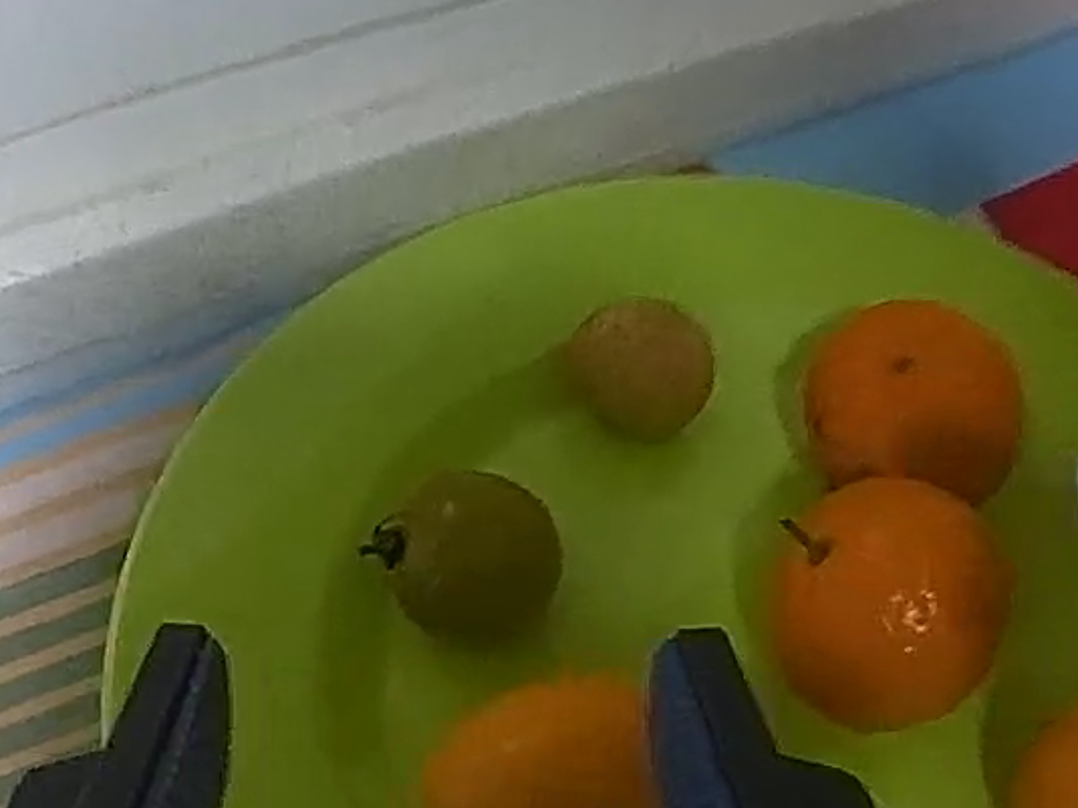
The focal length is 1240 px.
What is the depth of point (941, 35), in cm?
28.8
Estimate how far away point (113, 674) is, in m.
0.18
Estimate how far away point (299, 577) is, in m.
0.20
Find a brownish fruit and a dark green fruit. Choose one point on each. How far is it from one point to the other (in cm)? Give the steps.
Brownish fruit: pixel (639, 367), depth: about 22.1 cm
Dark green fruit: pixel (470, 553), depth: about 19.1 cm
Gap across the image: about 4.2 cm
Depth gap = 22.1 - 19.1 = 3.0 cm
Distance = sqrt(gap across the image^2 + depth gap^2) = sqrt(4.2^2 + 3.0^2) = 5.2 cm
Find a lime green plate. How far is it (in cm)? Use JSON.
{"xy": [250, 508], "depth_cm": 20.6}
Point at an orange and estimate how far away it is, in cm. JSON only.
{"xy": [528, 786], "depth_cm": 16.1}
